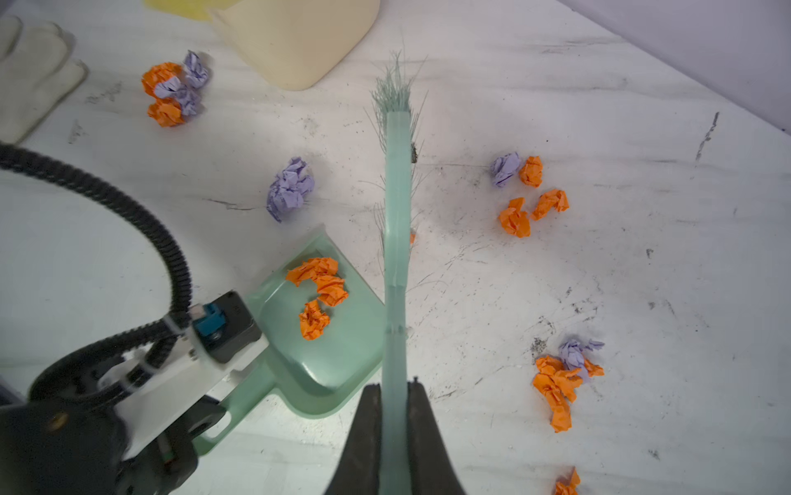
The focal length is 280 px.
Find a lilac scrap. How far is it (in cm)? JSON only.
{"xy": [292, 184], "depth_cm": 28.4}
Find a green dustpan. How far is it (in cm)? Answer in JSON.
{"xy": [317, 372], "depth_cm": 29.9}
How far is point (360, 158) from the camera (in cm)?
33.2
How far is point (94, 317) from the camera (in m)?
0.301
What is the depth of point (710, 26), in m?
0.331
